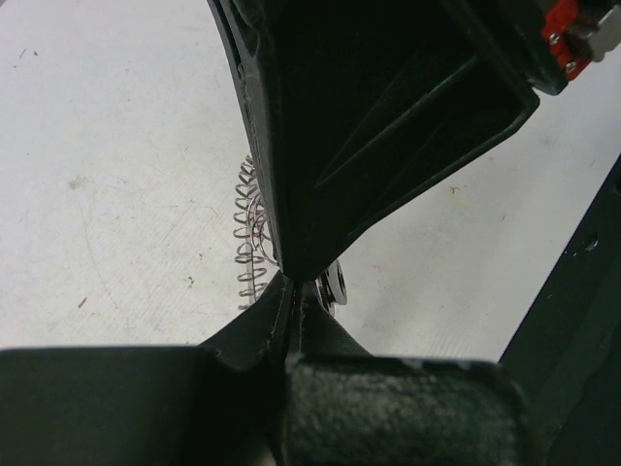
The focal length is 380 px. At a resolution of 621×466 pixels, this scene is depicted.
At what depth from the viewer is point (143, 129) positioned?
409 mm

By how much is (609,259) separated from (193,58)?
0.45m

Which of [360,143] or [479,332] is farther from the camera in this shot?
[479,332]

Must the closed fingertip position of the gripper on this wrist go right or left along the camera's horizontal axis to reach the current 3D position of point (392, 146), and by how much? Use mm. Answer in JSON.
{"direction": "right", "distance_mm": 24}

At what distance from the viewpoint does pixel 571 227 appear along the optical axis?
1.088 feet

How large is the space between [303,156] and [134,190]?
0.36 metres

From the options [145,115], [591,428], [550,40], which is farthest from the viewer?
[145,115]

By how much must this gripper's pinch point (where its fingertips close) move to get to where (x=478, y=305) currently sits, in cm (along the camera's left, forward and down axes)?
(-15.1, 17.6, 4.1)

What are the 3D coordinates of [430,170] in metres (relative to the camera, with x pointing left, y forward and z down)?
(-0.029, 0.091, -0.016)

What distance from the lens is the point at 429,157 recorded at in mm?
90

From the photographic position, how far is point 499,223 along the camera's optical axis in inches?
13.40

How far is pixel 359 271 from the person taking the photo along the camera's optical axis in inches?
13.57

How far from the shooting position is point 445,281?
334 millimetres

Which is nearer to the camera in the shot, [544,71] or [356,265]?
[544,71]

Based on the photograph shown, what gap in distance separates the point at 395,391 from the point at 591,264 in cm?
37.4

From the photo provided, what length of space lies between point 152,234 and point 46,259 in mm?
117

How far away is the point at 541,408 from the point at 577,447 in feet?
0.12

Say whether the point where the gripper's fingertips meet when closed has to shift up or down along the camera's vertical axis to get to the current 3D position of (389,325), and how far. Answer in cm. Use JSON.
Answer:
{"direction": "down", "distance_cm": 5.9}

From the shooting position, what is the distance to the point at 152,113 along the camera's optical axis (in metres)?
0.41

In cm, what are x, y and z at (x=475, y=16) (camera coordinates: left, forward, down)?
(-2.9, 6.5, -3.8)

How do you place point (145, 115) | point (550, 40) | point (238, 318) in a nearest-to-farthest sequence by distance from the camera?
point (550, 40) < point (238, 318) < point (145, 115)

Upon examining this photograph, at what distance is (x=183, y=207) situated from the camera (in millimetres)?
381

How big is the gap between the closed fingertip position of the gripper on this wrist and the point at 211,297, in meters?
0.23

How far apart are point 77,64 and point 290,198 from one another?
479 mm

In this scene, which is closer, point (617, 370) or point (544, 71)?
point (544, 71)

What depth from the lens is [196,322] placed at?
35.2cm

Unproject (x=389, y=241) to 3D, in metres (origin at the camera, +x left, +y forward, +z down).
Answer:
(-0.074, 0.348, 0.004)
